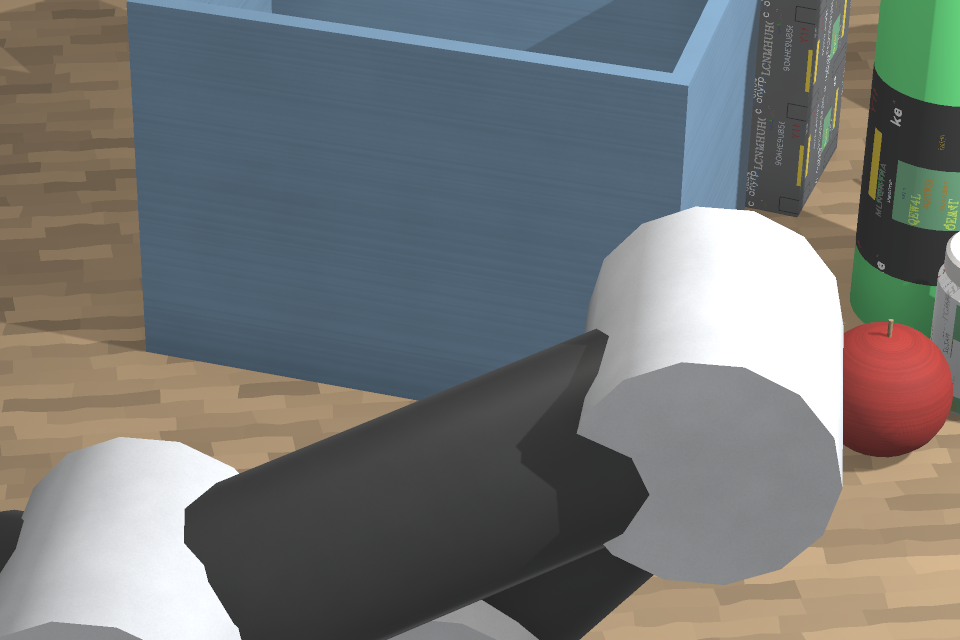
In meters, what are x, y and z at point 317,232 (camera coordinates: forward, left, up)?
(1.537, 0.087, 0.047)

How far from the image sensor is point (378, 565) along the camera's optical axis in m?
1.108

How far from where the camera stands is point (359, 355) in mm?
1573

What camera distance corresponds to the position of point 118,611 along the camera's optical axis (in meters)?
1.057

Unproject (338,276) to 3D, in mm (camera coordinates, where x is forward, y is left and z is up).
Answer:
(1549, 77, 24)

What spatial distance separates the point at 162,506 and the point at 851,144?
2.692 ft

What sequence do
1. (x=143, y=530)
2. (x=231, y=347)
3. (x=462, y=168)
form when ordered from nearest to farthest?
(x=143, y=530) → (x=462, y=168) → (x=231, y=347)

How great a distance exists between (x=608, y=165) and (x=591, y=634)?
240 mm

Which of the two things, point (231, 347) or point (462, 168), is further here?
point (231, 347)

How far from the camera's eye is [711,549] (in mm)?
1149

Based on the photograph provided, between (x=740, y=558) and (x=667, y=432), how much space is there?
0.221ft

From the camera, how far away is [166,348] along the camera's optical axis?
1609 mm

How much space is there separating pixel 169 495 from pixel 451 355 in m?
0.452

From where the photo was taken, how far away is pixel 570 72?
4.730 ft

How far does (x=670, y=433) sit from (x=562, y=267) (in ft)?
1.288

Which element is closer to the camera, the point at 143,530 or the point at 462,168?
the point at 143,530

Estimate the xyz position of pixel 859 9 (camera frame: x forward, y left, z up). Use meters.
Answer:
(1.985, -0.263, 0.215)

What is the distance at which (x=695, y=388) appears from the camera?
43.61 inches

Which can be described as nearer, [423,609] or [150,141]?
[423,609]

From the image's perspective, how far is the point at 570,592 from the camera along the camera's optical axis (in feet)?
3.911

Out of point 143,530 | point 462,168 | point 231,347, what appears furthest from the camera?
point 231,347

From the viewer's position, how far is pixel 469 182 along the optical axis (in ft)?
4.900

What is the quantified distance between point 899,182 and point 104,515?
630 millimetres
